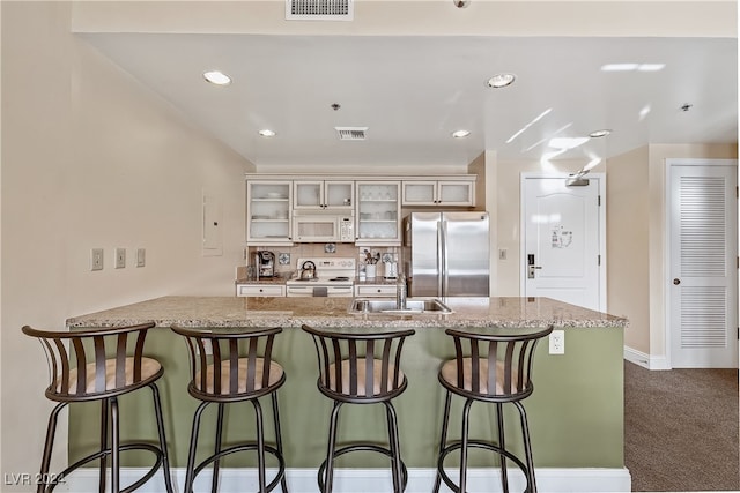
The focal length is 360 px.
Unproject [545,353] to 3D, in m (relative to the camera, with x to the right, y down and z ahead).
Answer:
(0.90, 0.56, 1.84)

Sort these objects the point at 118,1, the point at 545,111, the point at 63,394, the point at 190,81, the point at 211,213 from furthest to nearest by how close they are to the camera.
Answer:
1. the point at 211,213
2. the point at 545,111
3. the point at 190,81
4. the point at 118,1
5. the point at 63,394

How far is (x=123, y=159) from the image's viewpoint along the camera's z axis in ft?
6.66

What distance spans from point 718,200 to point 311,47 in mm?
4093

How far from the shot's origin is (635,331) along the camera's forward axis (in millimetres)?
3684

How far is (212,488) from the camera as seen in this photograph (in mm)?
1678

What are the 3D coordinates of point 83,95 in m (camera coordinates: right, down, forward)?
(-1.42, -0.75, 1.77)

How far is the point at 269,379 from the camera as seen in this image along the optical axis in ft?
5.09

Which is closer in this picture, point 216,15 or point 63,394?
point 63,394

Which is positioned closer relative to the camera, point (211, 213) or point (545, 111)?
point (545, 111)

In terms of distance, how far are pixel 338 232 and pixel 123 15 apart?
2.79 m

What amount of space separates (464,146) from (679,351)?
2.92 metres

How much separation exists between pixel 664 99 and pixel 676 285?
2.01m

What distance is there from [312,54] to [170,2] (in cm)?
68

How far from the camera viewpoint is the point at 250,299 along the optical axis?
2318mm

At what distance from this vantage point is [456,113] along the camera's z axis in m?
2.63

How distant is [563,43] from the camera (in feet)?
5.69

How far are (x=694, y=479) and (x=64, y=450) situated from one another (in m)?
3.25

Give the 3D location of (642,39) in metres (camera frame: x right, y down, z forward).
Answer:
(1.30, -0.99, 1.70)

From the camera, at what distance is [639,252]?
362 centimetres

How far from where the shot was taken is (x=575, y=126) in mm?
2951

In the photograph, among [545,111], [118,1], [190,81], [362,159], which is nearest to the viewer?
[118,1]

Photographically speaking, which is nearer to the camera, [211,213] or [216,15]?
[216,15]
